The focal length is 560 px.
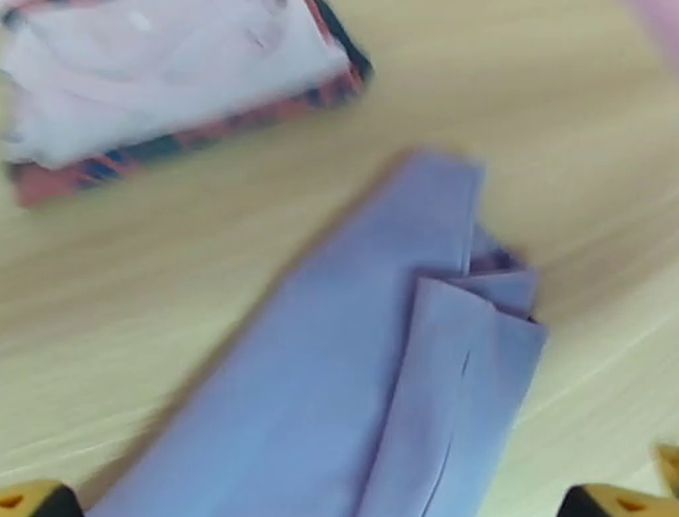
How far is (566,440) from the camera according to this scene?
0.361 metres

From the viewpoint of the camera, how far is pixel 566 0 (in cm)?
54.0

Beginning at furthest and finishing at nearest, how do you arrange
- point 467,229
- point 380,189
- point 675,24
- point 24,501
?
point 675,24, point 380,189, point 467,229, point 24,501

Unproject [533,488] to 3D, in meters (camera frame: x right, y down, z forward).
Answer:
(0.136, 0.159, 0.346)

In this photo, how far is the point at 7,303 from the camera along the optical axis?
353 millimetres

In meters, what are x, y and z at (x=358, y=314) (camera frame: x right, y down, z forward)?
(0.012, 0.036, 0.365)

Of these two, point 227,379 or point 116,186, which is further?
point 116,186

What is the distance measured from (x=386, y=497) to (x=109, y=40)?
0.387m

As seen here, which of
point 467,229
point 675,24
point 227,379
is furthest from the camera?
point 675,24

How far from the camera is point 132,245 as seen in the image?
1.251 feet

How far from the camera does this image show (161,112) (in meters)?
0.377

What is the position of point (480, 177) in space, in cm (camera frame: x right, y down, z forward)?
(10.3, -5.8, 39.5)

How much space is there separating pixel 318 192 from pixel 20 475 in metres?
0.299

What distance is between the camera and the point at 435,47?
48.2 centimetres

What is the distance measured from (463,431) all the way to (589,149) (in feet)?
0.960

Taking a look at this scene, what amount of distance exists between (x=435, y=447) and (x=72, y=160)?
31.5 centimetres

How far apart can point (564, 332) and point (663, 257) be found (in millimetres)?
134

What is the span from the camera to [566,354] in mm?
385

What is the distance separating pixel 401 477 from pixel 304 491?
7.0 cm

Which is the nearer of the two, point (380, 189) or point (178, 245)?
point (178, 245)

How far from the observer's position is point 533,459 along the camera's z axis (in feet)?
1.163

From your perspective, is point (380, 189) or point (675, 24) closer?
point (380, 189)

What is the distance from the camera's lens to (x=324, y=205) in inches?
16.12
